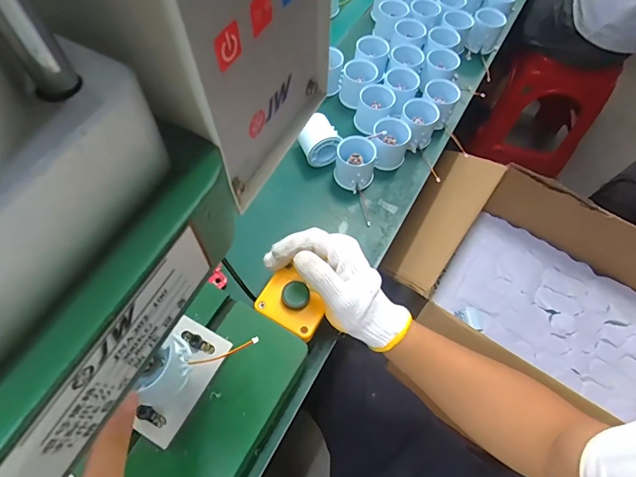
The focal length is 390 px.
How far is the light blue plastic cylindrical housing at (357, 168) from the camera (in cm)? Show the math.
Opposite edges: (354, 135), (354, 194)
Actual size ≈ 7.9 cm
Apparent size = 194 - 135 = 59 px
Depth = focal length * actual size / apparent size = 390 * 7.9 / 59 = 52.2 cm
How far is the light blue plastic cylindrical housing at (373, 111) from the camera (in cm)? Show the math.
Opposite edges: (384, 85), (361, 132)
Actual size ≈ 7.7 cm
Apparent size = sqrt((384 - 361)^2 + (132 - 85)^2) = 52 px
Depth = focal length * actual size / apparent size = 390 * 7.7 / 52 = 57.8 cm
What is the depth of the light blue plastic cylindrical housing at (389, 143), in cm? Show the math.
Opposite edges: (389, 116), (389, 171)
Actual size ≈ 7.7 cm
Apparent size = 171 - 116 = 55 px
Depth = focal length * actual size / apparent size = 390 * 7.7 / 55 = 54.6 cm
